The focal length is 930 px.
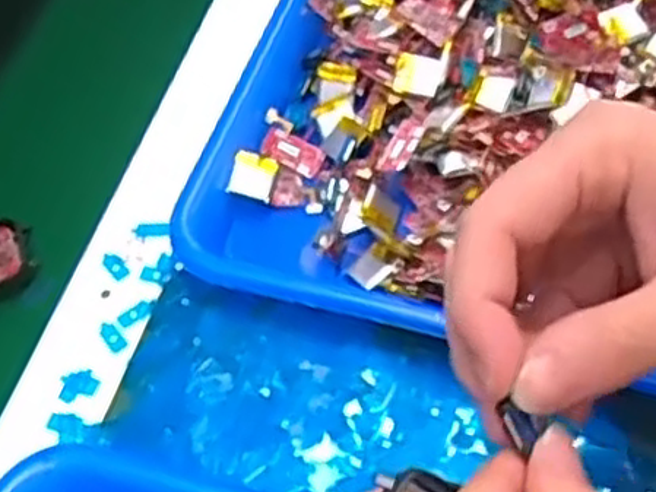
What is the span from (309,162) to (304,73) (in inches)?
2.09

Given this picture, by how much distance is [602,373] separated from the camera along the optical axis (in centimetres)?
22.9

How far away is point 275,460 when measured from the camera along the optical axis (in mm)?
372

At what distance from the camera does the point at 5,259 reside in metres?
0.431

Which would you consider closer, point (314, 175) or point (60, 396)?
point (60, 396)

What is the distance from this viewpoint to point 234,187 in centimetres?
42.5

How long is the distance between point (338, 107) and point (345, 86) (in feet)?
0.041

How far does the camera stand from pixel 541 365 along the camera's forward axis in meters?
0.230

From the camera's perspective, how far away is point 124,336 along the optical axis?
409mm

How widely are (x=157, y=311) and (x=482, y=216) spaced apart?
217mm

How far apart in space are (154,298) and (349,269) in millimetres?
87

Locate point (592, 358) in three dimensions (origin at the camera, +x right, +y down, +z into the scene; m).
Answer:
(0.066, 0.028, 0.229)

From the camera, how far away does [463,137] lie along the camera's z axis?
40.2 cm

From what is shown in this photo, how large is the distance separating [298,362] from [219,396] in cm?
3.5

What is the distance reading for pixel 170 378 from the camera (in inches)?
15.65

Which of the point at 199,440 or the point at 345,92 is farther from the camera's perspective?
the point at 345,92

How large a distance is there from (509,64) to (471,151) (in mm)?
56

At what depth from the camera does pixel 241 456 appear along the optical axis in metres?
0.375

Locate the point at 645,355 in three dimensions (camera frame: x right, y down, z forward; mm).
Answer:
(78, 27, 226)

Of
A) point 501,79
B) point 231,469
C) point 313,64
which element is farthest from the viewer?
point 313,64

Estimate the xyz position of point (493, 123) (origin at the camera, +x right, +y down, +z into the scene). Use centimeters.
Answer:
(7.3, -5.4, 40.4)

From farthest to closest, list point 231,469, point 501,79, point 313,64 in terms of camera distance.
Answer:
1. point 313,64
2. point 501,79
3. point 231,469

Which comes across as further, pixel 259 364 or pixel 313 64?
pixel 313 64
